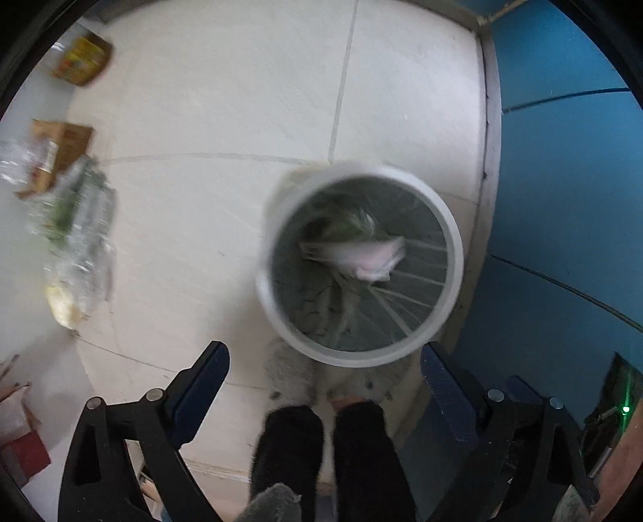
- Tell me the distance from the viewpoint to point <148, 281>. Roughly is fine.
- 497 millimeters.
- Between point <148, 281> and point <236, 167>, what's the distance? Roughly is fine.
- 350 millimeters.
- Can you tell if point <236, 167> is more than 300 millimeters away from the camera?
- Yes.
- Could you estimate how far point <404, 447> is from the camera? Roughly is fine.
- 603 millimeters.
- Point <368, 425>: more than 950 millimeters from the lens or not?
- No.
